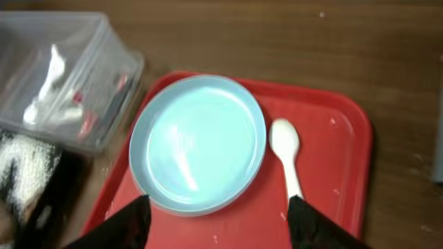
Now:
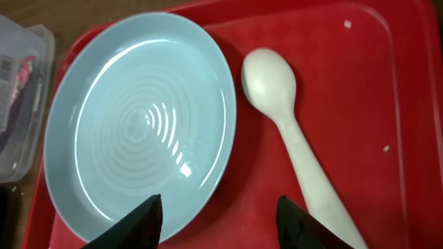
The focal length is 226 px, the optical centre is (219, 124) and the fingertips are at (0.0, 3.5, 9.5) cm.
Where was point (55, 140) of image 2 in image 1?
[138, 134]
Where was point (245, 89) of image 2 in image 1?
[270, 139]
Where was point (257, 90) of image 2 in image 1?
[277, 142]
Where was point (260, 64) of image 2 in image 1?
[282, 127]
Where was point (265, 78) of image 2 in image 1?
[283, 136]
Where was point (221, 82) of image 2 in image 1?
[257, 134]
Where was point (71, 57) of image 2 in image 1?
[163, 84]
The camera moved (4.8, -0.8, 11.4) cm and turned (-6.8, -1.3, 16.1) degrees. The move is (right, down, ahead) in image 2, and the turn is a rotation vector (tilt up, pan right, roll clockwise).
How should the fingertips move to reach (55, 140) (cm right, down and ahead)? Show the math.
In image 1: (138, 134)
Lens distortion: small
With the camera's turn undone = (138, 134) rotated by (6.8, 1.3, -16.1) degrees = (146, 129)
Shift in x = 146 − 55 = 91 px
Pixels from centre = 146 − 219 = -73 px
Depth = (focal length × move right − pixels from centre × move ahead) ÷ shift = (226 × 4.8 − (-73) × 11.4) ÷ 91 = (1084.8 − (-832.2)) ÷ 91 = 1917 ÷ 91 = 21.1 cm
Right of the camera ≈ -15.5 cm
Down from the camera ≈ 1.6 cm
Offset = (right, down, depth) − fingertips = (-15.5, 1.6, 21.1) − (0.0, 3.5, 9.5) = (-15.5, -1.9, 11.6) cm
Would the fingertips close on that exact spot? no
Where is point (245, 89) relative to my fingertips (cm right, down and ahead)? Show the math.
In image 1: (270, 139)
Lens distortion: small
With the camera's turn undone = (270, 139) rotated by (6.8, 1.3, -16.1) degrees = (274, 97)
Shift in x = 274 − 245 = 29 px
Pixels from centre = 274 − 219 = 55 px
Depth = (focal length × move right − pixels from centre × move ahead) ÷ shift = (226 × 4.8 − 55 × 11.4) ÷ 29 = (1084.8 − 627) ÷ 29 = 457.8 ÷ 29 = 15.8 cm
Right of the camera = (x − centre x) × depth ÷ focal length = (245 − 219) × 15.8 ÷ 226 = 1.8 cm
Down from the camera = (y − centre y) × depth ÷ focal length = (89 − 124) × 15.8 ÷ 226 = -2.4 cm
Offset = (right, down, depth) − fingertips = (1.8, -2.4, 15.8) − (0.0, 3.5, 9.5) = (1.8, -5.9, 6.3) cm
Would the fingertips close on that exact spot? no
